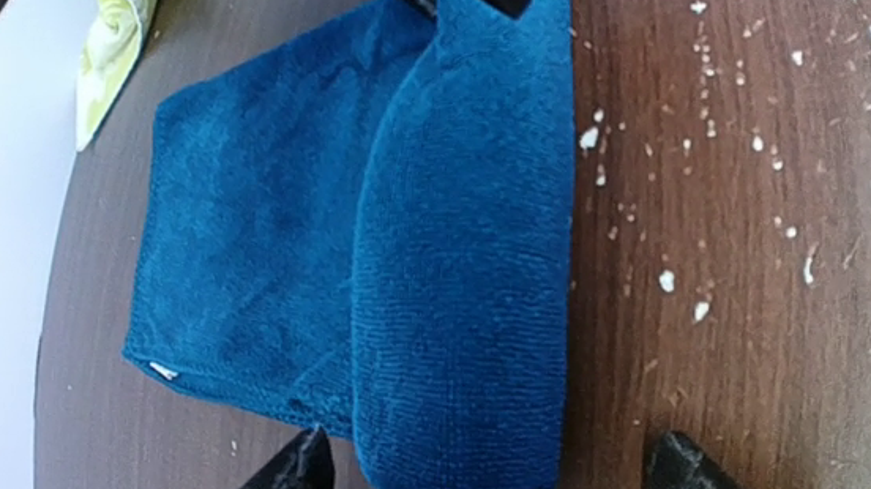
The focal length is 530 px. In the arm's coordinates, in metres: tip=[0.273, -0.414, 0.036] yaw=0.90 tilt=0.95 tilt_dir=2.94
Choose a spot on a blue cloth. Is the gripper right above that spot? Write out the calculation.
Blue cloth: pixel (311, 243)
Where the gripper would land: (491, 463)
Gap right in the image ≈ -0.078 m
Gap up in the image ≈ 0.059 m
Image right, in the arm's axes = (cos(yaw), sin(yaw)) = (cos(0.90), sin(0.90)) = (0.622, 0.783)
Image up, in the arm's axes = (-sin(yaw), cos(yaw)) = (-0.783, 0.622)
Move = gap right × image right + gap up × image up = -0.078 × (0.622, 0.783) + 0.059 × (-0.783, 0.622) = (-0.095, -0.024) m
Goal = tip + move = (0.273, -0.414) + (-0.095, -0.024) = (0.178, -0.438) m
Length of the move = √((-0.095)² + (-0.024)²) = 0.098 m
Lined up (within 0.02 m)? 0.098 ≥ 0.02, so no
